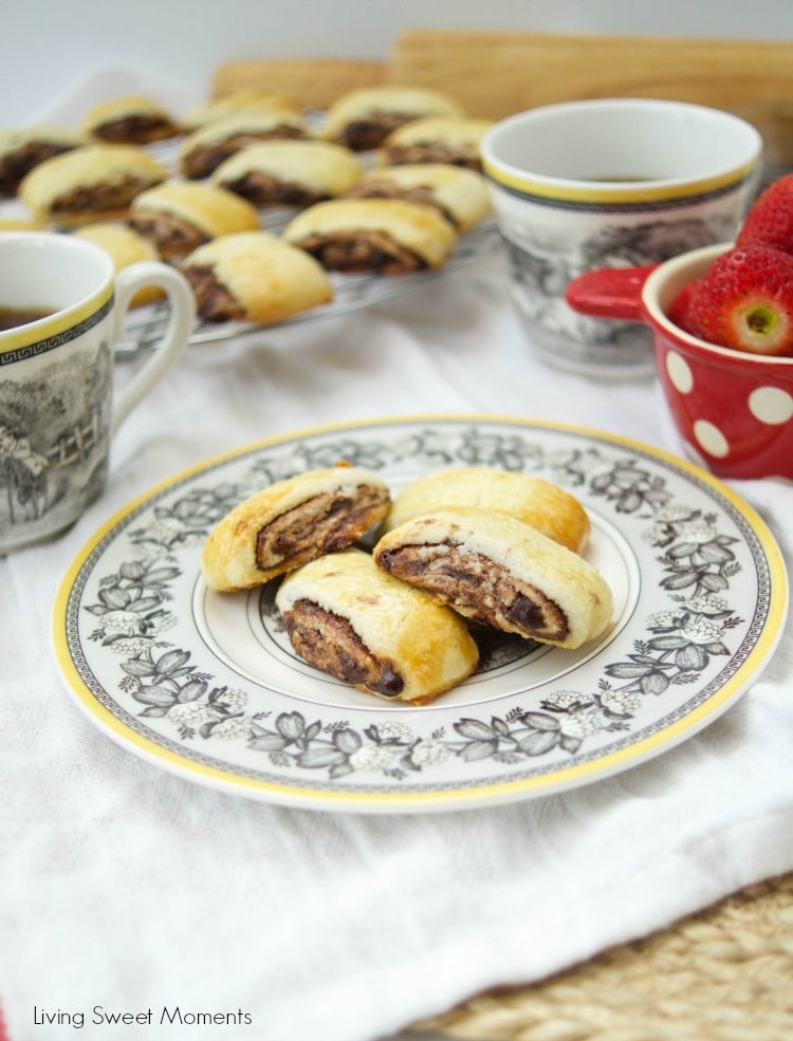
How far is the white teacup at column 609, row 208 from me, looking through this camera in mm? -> approx. 541 mm
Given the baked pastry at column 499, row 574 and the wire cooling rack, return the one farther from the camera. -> the wire cooling rack
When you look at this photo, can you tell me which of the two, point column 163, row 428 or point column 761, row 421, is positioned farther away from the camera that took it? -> point column 163, row 428
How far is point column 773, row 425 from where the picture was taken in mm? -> approx. 481 mm
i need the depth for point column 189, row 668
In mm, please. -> approx. 430 mm
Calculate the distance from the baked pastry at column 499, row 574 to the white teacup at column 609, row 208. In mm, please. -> approx. 167 mm
